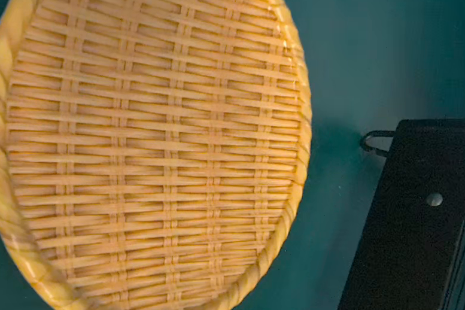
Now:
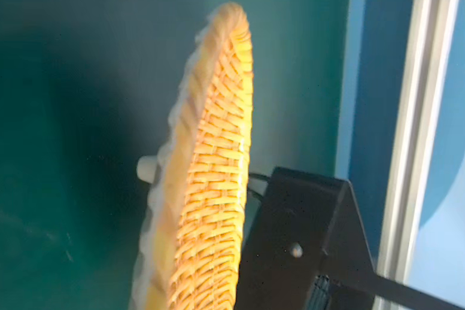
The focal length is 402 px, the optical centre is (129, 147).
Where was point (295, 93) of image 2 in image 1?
[419, 47]
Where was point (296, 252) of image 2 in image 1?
[435, 202]
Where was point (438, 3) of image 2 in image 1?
out of view
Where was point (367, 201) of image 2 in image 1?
out of view
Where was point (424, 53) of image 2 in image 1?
out of view
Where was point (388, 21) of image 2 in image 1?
out of view
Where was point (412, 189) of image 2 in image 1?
out of view
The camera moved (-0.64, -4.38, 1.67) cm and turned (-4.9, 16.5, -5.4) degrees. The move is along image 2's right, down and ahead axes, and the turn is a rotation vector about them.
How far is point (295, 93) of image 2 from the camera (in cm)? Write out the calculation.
In image 1: (419, 47)
Lens distortion: small, but non-square pixels can throw off triangulation
Depth by eye ≈ 36.0 cm
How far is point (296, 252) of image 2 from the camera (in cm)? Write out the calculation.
In image 1: (435, 202)
Lens distortion: small, but non-square pixels can throw off triangulation
Depth by eye ≈ 26.6 cm
